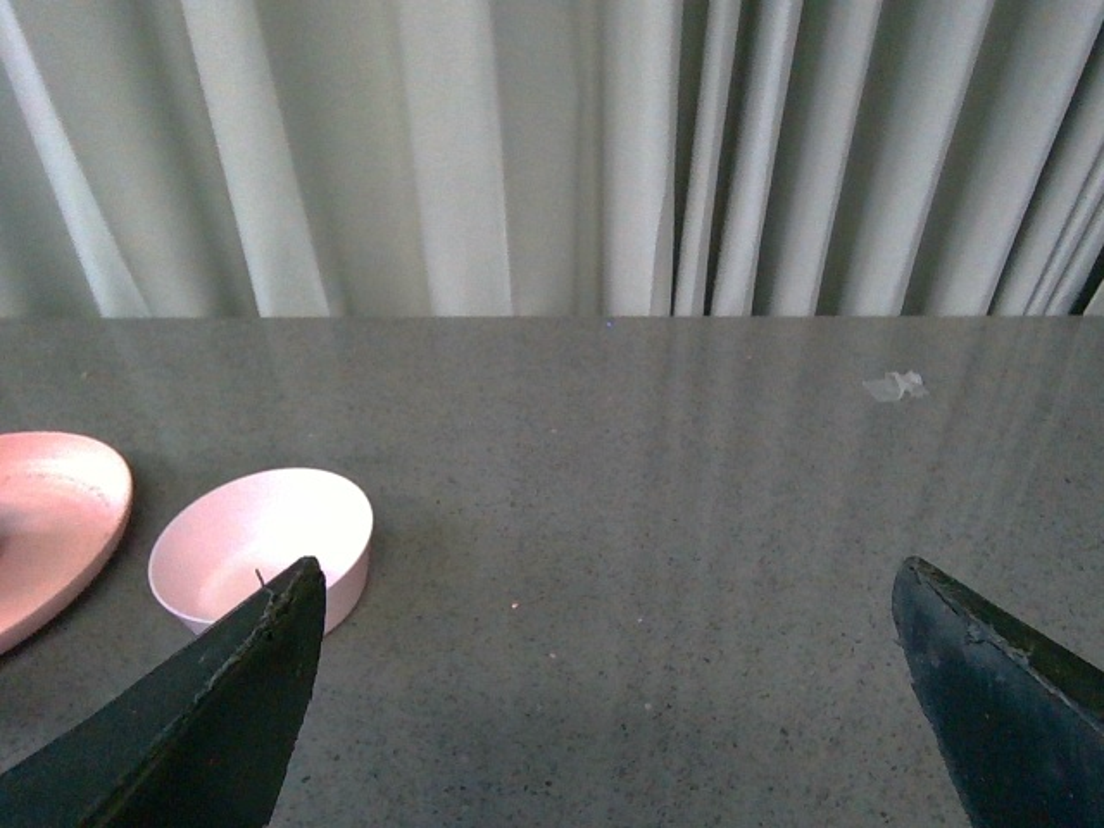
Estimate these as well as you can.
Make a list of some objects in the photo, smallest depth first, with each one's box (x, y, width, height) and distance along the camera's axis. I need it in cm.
pink bowl: [148, 467, 225, 168], 40.7 cm
pink plate: [0, 431, 133, 223], 46.8 cm
white curtain: [0, 0, 1104, 317], 64.2 cm

